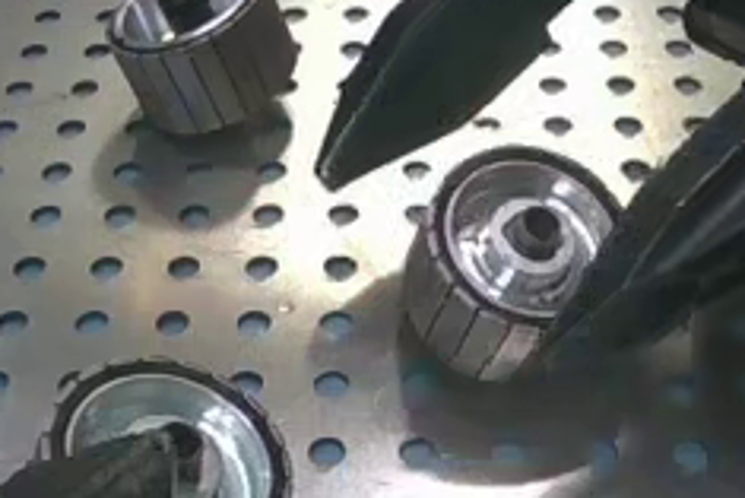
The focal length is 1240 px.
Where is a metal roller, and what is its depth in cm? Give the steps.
Pixel: (518, 223)
Edges: (434, 354), (557, 157)
Span in pixels = √((557 − 434)² + (354 − 157)²) = 232 px
Actual span ≈ 3.9 cm
Depth = focal length × actual span ÷ span in pixels = 1240 × 3.9 ÷ 232 = 20.8 cm
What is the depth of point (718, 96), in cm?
27.3
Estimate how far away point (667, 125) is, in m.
0.266
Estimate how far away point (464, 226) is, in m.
0.207
